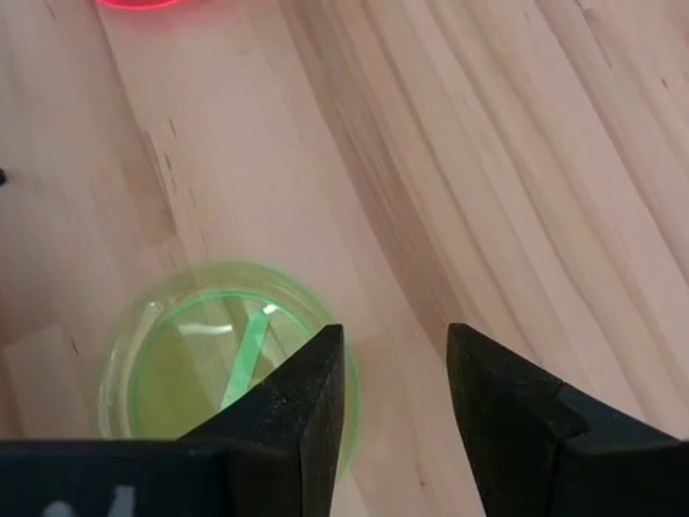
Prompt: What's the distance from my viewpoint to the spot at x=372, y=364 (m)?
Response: 0.263 m

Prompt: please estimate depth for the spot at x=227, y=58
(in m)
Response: 0.302 m

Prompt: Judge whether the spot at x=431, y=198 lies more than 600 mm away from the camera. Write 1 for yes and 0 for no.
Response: 0

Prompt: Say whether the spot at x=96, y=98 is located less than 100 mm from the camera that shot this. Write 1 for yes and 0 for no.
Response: 0

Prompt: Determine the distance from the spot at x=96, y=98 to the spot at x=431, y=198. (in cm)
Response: 22.9 cm

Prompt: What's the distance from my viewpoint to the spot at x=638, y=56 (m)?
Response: 0.265 m

